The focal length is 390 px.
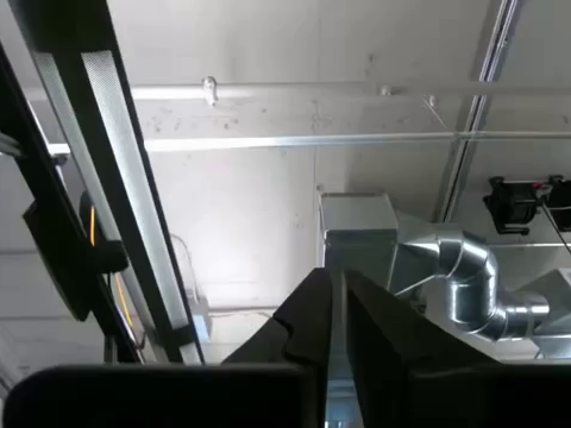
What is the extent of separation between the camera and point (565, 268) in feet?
7.542

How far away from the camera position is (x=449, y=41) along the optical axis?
4.378 feet

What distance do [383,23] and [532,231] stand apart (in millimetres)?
1531

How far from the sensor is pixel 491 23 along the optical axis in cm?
129.8

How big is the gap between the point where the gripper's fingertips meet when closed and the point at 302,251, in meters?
1.924

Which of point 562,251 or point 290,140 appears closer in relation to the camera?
point 290,140

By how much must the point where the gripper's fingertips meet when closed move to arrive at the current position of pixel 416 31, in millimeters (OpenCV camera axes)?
(438, -649, 1201)

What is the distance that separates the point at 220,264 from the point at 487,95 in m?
1.467

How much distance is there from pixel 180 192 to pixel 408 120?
1033 mm

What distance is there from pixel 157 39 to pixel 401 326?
1.439 meters

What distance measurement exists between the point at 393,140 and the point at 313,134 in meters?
0.336

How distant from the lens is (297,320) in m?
0.072

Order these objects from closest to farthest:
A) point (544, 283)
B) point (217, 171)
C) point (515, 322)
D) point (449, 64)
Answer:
point (449, 64) < point (217, 171) < point (515, 322) < point (544, 283)

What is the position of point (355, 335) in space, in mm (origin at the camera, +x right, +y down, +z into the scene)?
(17, 29, 91)

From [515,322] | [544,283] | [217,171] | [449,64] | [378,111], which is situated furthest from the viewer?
[544,283]

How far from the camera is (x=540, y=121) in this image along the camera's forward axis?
1596mm

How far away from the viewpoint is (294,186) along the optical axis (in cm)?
176.4

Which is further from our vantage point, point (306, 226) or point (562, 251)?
point (562, 251)

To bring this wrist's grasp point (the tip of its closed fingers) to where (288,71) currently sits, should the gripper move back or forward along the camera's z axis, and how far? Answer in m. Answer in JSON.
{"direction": "forward", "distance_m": 1.279}

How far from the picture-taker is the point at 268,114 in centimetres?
149.8

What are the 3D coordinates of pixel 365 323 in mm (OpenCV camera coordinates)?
(17, 23, 80)

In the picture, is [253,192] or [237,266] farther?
[237,266]

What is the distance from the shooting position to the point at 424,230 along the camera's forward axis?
5.834ft

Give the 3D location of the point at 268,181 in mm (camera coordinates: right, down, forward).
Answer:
(-75, -146, 1737)

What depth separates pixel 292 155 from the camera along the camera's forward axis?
1659 mm

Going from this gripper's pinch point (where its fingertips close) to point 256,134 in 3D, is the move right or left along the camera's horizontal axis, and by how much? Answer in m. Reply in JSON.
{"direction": "left", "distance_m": 0.130}

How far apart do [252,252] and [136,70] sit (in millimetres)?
1013
